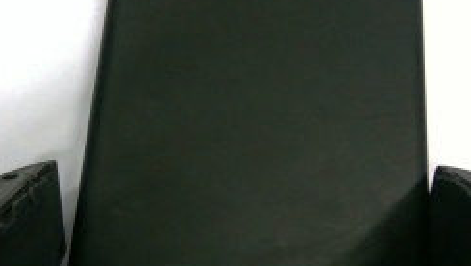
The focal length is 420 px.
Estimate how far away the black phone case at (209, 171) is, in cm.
8.6
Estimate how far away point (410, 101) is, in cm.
9.0
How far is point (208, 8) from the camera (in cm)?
10.0
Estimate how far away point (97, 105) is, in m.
0.089
